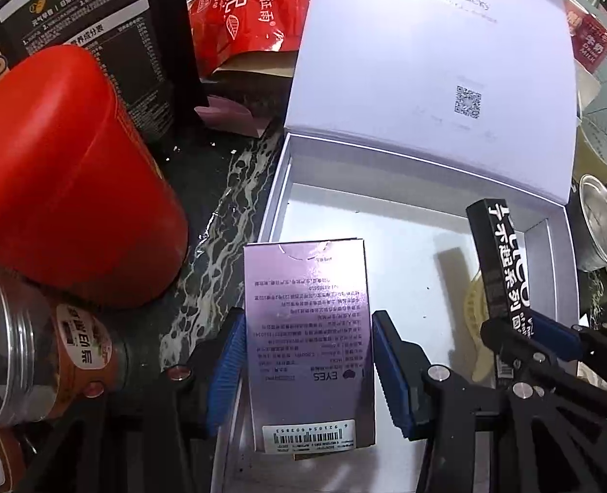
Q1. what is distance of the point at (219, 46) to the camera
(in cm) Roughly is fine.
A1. 17 cm

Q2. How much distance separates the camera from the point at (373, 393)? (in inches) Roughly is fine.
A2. 4 in

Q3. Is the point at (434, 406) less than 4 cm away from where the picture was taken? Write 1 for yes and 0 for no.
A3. 0

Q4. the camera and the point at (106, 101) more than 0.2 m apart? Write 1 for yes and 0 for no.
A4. 0

